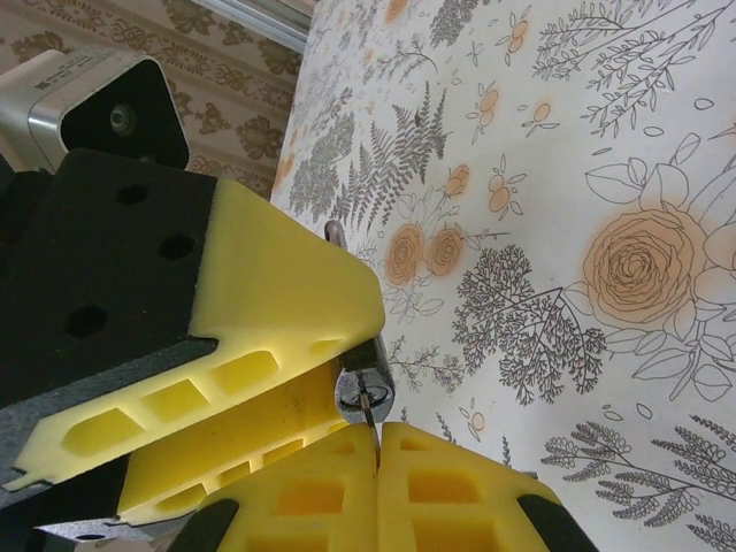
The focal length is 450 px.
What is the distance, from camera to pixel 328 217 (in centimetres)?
40.3

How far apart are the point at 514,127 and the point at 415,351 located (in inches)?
4.91

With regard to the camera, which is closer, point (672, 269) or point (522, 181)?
point (672, 269)

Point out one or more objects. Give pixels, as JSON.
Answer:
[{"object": "key", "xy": [374, 412]}]

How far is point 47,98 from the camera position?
114 mm

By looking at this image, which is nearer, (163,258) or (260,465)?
(163,258)

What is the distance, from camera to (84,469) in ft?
0.242

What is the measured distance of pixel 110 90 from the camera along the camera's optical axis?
0.402ft

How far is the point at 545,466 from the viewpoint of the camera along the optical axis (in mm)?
161

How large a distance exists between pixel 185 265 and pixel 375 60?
14.54 inches

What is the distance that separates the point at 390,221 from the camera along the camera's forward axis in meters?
0.301

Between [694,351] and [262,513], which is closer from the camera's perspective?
[262,513]

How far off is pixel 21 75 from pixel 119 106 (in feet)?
0.080

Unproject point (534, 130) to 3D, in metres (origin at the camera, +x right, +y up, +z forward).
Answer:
(0.074, 0.066, 0.204)

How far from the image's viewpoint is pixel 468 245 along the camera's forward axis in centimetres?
22.6

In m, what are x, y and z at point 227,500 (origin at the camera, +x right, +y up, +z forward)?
(-0.021, -0.033, 0.064)

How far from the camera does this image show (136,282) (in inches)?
2.70

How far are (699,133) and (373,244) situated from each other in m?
0.204
